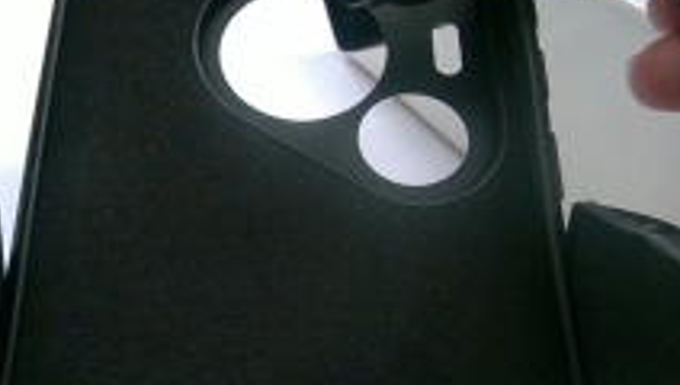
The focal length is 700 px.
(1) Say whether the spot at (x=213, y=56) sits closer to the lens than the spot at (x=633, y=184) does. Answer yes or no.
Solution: Yes
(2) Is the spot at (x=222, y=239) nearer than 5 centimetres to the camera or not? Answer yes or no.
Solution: No
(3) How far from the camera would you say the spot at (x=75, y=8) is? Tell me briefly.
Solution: Depth: 11 centimetres.
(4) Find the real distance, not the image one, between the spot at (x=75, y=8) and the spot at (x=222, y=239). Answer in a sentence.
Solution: I'd say 5 centimetres.
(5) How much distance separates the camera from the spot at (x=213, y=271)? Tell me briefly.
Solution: Close to 9 centimetres.
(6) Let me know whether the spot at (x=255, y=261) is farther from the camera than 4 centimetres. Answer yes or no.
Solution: Yes
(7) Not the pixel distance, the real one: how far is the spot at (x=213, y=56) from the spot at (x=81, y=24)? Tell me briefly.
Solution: About 2 centimetres apart.
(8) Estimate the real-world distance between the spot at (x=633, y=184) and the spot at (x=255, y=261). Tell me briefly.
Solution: Best guess: 23 centimetres.
